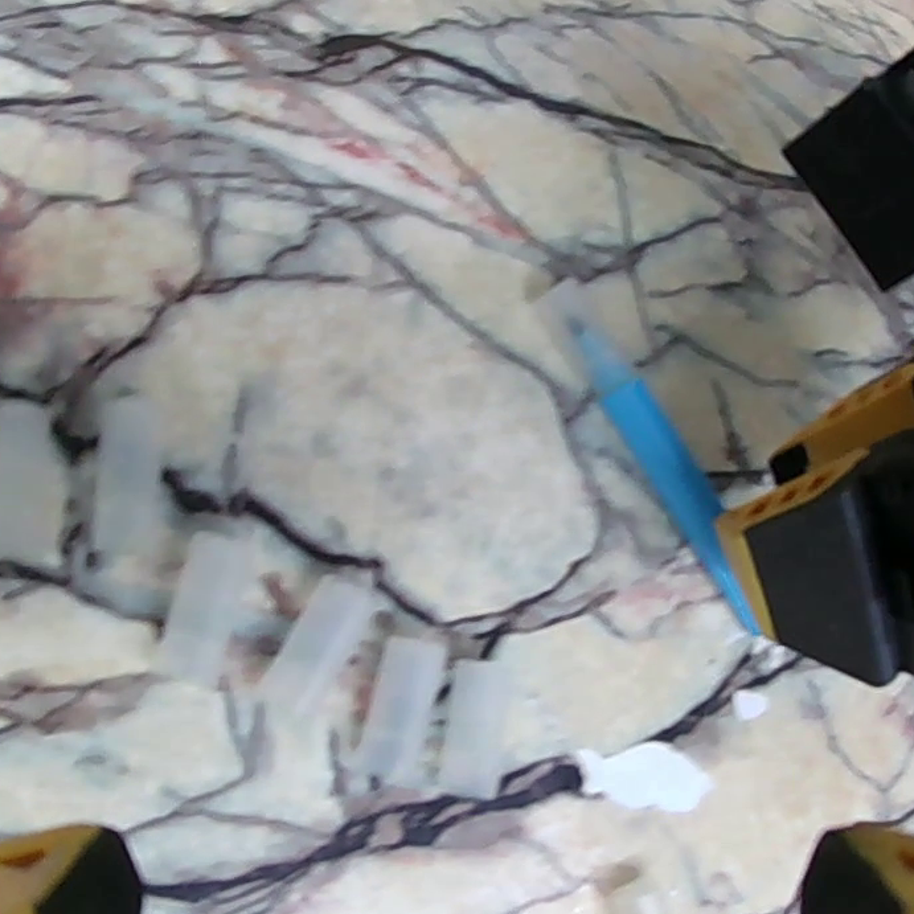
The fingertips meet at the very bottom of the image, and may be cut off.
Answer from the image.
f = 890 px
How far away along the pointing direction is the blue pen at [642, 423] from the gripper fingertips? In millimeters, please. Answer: 181 mm
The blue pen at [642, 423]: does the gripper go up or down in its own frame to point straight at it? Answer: down
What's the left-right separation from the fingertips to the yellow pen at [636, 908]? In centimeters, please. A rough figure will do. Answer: 6 cm right
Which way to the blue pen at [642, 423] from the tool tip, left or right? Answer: right
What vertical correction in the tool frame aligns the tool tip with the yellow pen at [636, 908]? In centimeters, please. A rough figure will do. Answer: 14 cm down
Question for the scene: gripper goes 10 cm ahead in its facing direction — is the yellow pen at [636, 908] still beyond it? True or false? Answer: false
